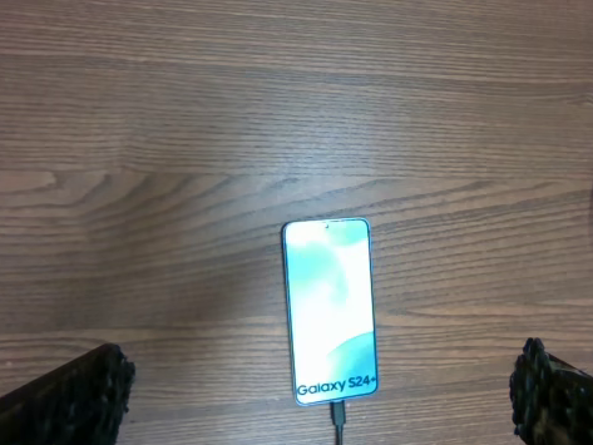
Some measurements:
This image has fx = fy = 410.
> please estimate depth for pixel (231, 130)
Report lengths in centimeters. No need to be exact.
34cm
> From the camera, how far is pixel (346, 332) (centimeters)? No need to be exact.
35cm
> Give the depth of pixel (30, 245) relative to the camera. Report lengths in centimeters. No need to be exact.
32cm
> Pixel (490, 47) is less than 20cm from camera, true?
no
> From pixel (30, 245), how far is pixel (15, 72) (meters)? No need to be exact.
0.13m
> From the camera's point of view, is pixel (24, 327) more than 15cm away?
yes
